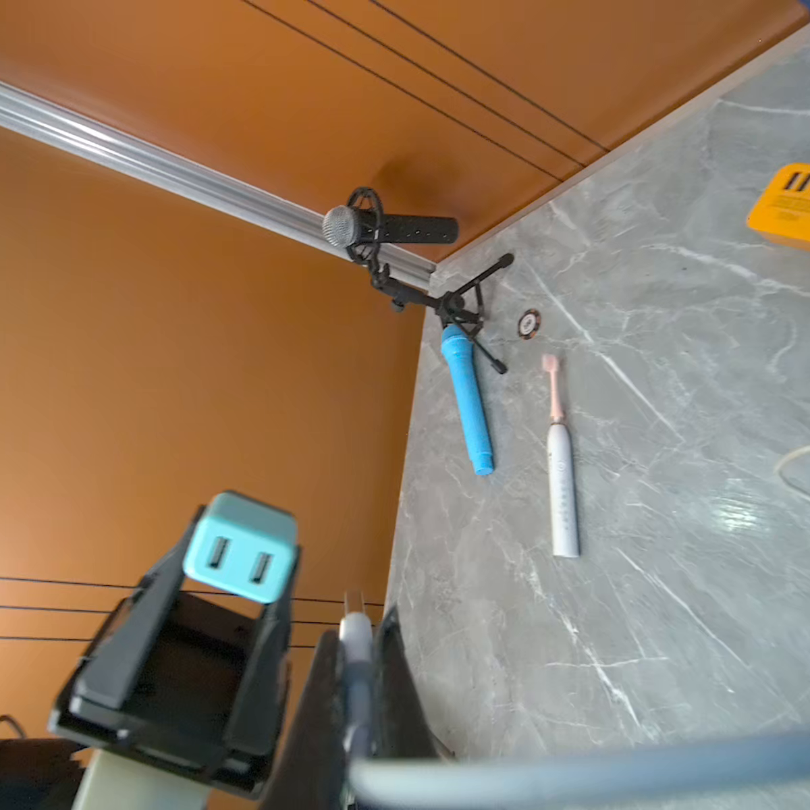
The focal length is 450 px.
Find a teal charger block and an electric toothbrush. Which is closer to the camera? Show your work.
Teal charger block: pixel (240, 555), depth ≈ 18.1 cm
Electric toothbrush: pixel (559, 440), depth ≈ 51.1 cm
Compare the depths: 18.1 < 51.1
Closer: teal charger block
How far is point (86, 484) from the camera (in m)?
0.69
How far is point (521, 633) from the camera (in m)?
0.53
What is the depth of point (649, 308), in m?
0.47
